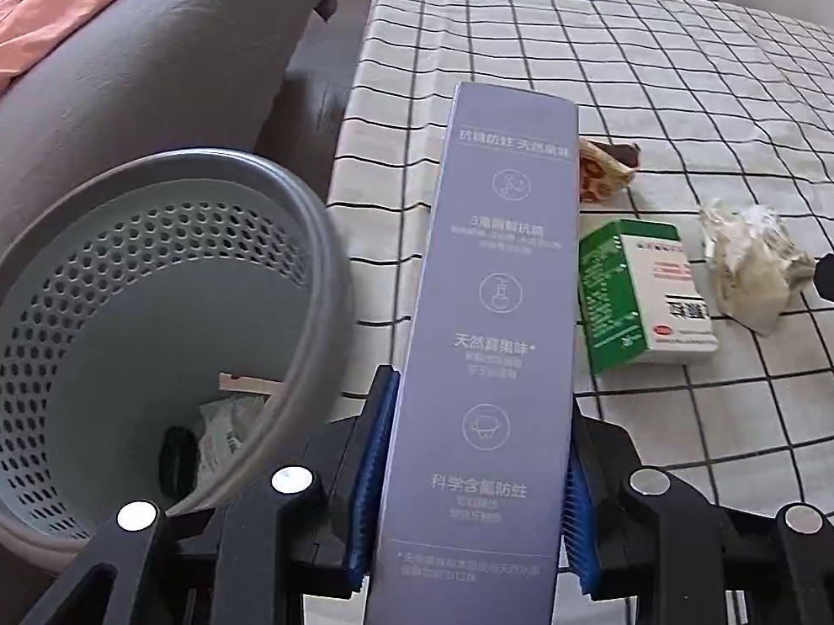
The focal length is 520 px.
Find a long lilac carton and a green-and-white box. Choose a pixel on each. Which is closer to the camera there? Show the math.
Long lilac carton: pixel (468, 528), depth: about 7.9 cm
Green-and-white box: pixel (645, 312), depth: about 21.8 cm
Comparison: 7.9 < 21.8
Closer to the camera: long lilac carton
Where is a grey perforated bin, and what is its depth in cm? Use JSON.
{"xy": [178, 270], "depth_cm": 35.2}
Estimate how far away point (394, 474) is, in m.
0.083
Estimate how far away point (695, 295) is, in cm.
22.9
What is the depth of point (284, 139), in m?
1.110
